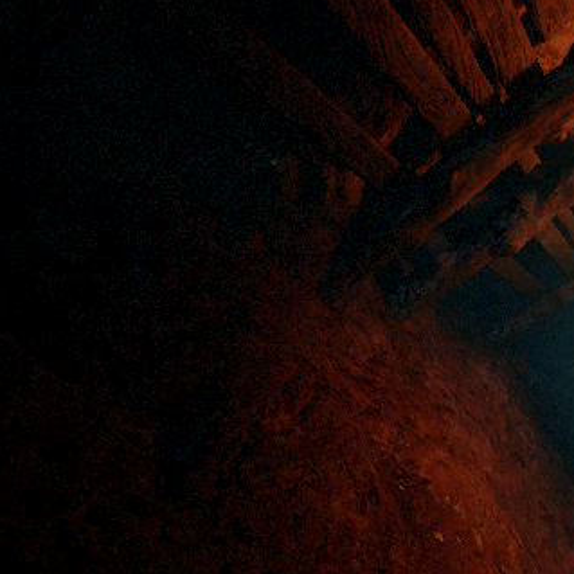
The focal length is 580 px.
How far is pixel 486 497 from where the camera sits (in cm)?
403

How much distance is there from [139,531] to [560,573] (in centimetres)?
453

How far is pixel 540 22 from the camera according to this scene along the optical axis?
3290 millimetres

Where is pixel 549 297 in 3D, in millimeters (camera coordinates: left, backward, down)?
(-3330, -6900, 135)

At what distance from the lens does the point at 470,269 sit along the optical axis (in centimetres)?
492

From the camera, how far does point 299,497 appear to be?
267 centimetres

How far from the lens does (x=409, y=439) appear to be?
387 centimetres

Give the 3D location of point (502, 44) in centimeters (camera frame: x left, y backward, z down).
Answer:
(-125, -336, -136)

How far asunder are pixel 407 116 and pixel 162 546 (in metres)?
3.00

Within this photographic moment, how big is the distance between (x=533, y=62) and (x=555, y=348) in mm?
7625

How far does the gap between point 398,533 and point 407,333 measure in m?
2.57

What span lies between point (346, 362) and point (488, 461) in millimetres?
2102

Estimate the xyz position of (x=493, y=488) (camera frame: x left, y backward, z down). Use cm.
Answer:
(-188, -481, 183)

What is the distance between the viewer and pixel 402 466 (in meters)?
3.68

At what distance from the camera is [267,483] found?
8.54 feet

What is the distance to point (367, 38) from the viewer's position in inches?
121

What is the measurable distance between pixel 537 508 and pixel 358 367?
282 centimetres

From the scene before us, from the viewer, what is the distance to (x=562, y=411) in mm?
8625
